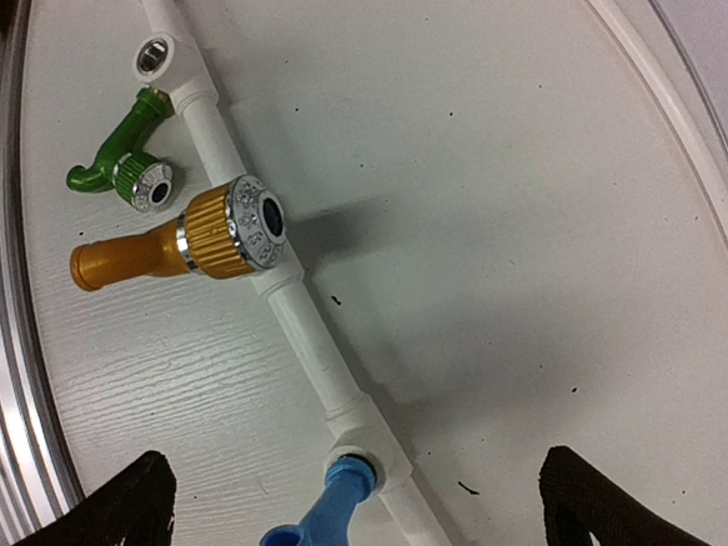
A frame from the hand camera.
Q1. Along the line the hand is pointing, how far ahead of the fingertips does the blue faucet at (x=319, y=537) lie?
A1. 0.7 inches.

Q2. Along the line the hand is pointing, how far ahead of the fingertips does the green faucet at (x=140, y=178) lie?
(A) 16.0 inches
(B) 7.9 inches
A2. B

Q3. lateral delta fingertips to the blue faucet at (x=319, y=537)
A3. 0.7 inches to the left.

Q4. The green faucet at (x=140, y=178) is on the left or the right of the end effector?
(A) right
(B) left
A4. B

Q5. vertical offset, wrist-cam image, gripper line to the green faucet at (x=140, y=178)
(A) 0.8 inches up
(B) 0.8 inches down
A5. A

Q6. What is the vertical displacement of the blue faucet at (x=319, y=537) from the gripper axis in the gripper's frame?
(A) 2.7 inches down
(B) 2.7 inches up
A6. A

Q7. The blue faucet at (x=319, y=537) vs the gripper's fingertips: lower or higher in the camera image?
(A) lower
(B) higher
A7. A

